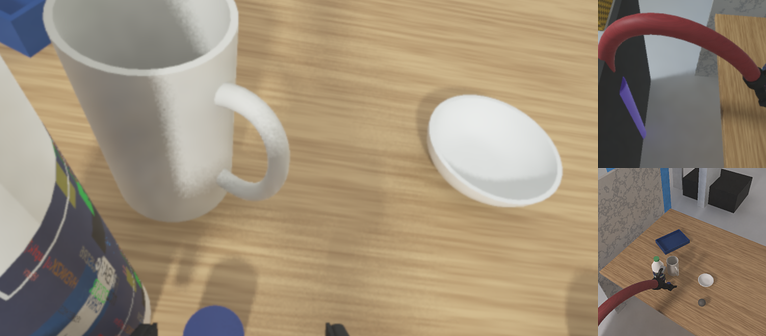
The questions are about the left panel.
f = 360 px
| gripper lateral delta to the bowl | right 18.1 centimeters |
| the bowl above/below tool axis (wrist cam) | up 8.0 centimeters |
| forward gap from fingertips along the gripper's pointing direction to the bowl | 12.4 centimeters |
